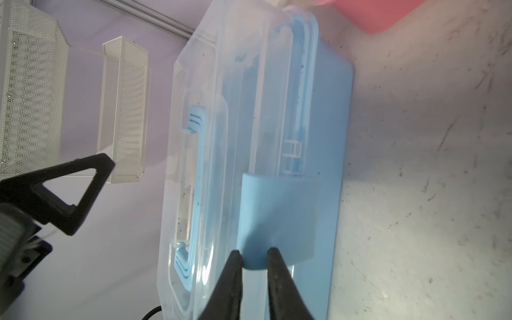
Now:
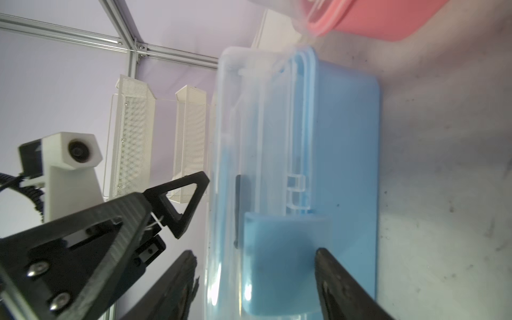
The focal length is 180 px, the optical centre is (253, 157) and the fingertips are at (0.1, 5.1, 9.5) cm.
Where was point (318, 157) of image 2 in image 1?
[309, 128]
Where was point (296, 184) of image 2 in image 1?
[292, 150]
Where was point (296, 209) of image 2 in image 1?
[289, 173]
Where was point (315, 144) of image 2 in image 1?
[310, 113]
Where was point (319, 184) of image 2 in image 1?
[307, 154]
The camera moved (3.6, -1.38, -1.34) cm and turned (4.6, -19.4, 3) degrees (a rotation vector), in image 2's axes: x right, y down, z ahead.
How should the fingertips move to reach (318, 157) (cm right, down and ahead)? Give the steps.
In image 1: (309, 128)
Lens distortion: small
With the camera's turn undone = (309, 128) rotated by (-4.6, 19.4, -3) degrees = (384, 134)
Disparity in x = 384 - 318 = 66 px
Pixels from centre = 384 - 253 = 131 px
Depth = (focal length × move right - pixels from centre × move ahead) / disparity = (180 × 3.6 - 131 × (-1.34)) / 66 = (648 - (-175.54)) / 66 = 823.54 / 66 = 12.5 cm
Right of the camera = (x - centre x) × depth / focal length = (318 - 253) × 12.5 / 180 = 4.5 cm
Down from the camera = (y - centre y) × depth / focal length = (157 - 157) × 12.5 / 180 = 0.0 cm
Offset = (right, down, depth) - fingertips = (4.5, 0.0, 12.5) - (0.1, 5.1, 9.5) = (4.4, -5.1, 3.0) cm
Would the fingertips close on that exact spot? no
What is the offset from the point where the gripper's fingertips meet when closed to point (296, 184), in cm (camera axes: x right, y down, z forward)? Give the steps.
In image 1: (292, 150)
Lens distortion: small
With the camera's turn undone = (292, 150) rotated by (-4.6, 19.4, -3) degrees = (364, 161)
Disparity in x = 364 - 296 = 68 px
Pixels from centre = 364 - 253 = 111 px
Depth = (focal length × move right - pixels from centre × move ahead) / disparity = (180 × 3.6 - 111 × (-1.34)) / 68 = (648 - (-148.74)) / 68 = 796.74 / 68 = 11.7 cm
Right of the camera ≈ 2.8 cm
Down from the camera ≈ 1.6 cm
Offset = (right, down, depth) - fingertips = (2.8, 1.6, 11.7) - (0.1, 5.1, 9.5) = (2.7, -3.5, 2.2) cm
Would the fingertips close on that exact spot? no
